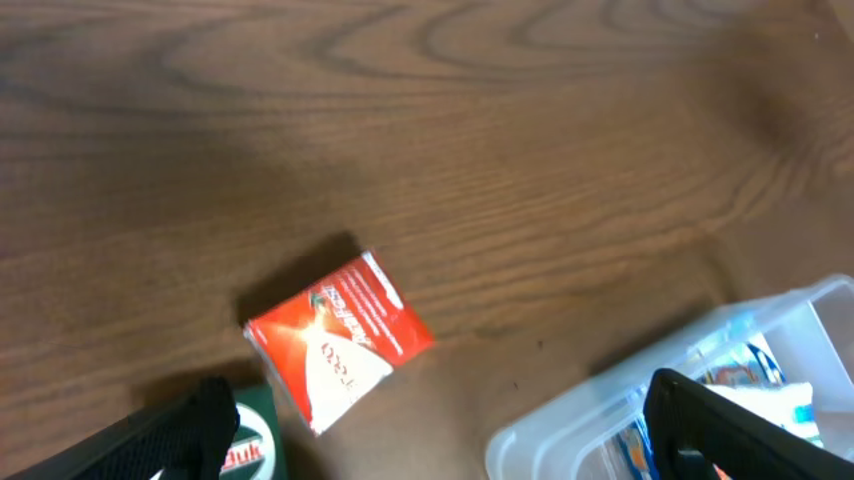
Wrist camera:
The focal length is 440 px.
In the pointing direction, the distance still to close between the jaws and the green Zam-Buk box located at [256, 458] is 0.075 m.
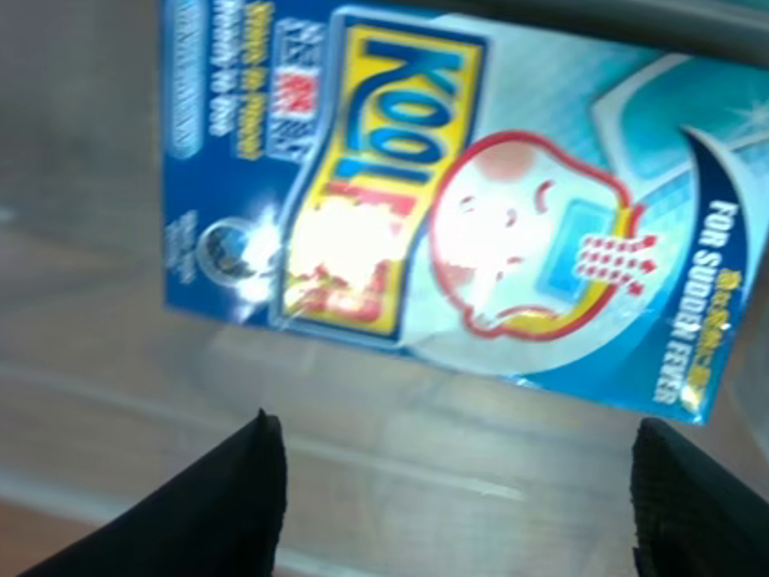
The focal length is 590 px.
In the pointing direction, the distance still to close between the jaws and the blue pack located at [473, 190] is 0.079 m.
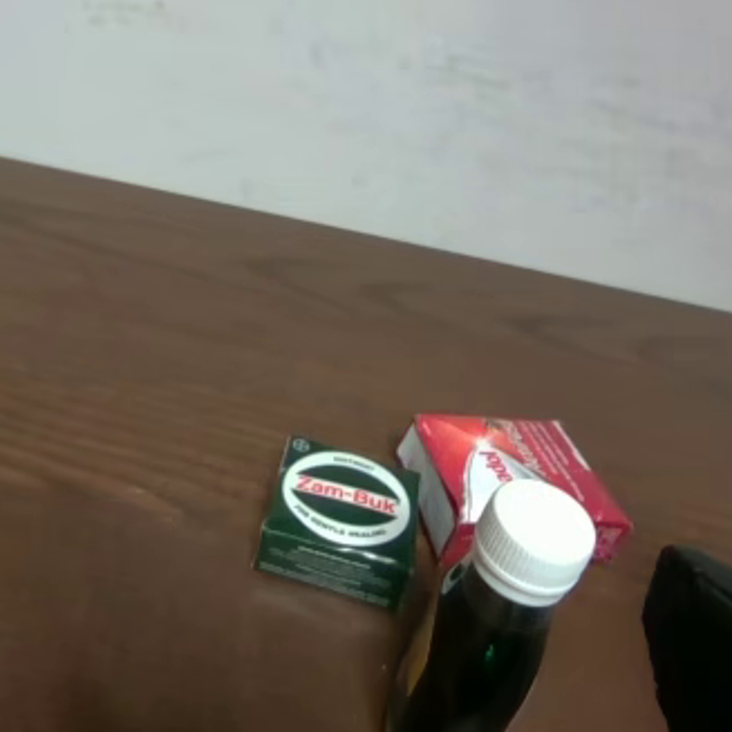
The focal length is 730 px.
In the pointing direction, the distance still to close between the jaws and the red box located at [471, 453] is 0.205 m.
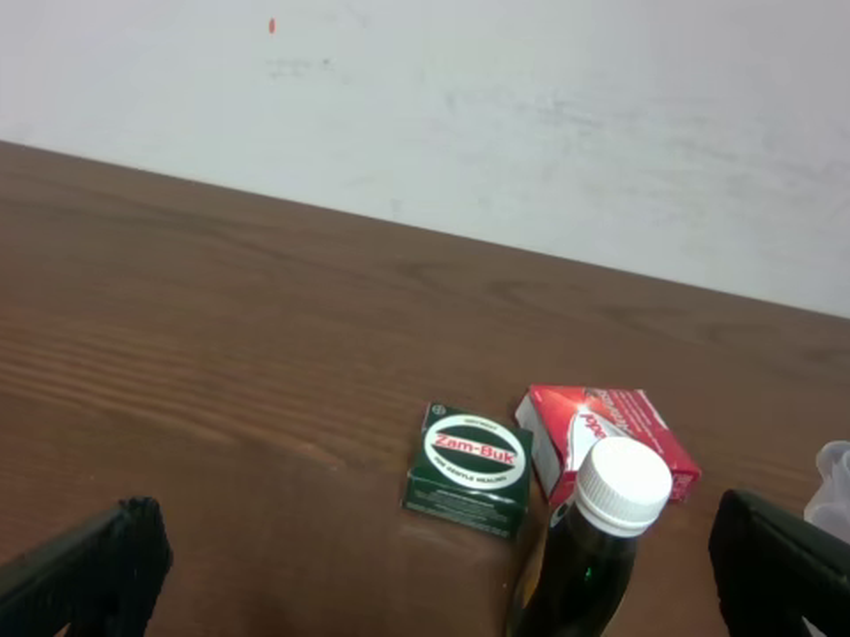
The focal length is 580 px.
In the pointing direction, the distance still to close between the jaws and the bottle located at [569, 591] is 0.072 m.
